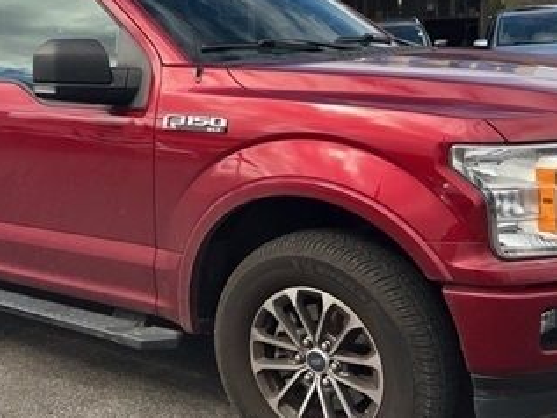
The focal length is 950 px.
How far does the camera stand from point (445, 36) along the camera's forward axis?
28504mm

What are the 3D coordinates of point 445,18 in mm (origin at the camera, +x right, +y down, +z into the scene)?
(5012, -5746, 28736)

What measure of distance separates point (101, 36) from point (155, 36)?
1.05 ft

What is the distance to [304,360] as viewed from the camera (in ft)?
10.9

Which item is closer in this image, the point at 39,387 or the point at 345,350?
the point at 345,350

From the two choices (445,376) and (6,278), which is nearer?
(445,376)

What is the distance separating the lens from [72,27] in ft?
12.9

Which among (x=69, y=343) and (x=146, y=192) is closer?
(x=146, y=192)

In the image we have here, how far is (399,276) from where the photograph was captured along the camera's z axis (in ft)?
10.1

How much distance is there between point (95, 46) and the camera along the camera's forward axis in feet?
11.2

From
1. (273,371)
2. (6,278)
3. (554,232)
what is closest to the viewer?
(554,232)

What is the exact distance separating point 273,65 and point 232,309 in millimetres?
900

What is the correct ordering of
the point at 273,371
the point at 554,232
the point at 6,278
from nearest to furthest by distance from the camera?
the point at 554,232
the point at 273,371
the point at 6,278

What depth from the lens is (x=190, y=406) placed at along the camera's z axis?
4.03 meters

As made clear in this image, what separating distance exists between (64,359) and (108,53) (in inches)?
66.2

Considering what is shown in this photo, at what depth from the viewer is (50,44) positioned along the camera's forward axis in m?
3.38

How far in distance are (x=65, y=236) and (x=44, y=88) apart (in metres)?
0.61

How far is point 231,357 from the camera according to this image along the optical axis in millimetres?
3452

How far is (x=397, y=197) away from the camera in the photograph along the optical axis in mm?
2968

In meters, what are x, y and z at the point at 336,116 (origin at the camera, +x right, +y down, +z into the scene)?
(0.19, -0.30, 3.09)

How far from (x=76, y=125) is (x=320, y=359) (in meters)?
1.33

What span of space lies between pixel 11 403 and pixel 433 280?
2055 mm

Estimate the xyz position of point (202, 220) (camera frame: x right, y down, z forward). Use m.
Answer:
(-0.27, 0.04, 3.40)
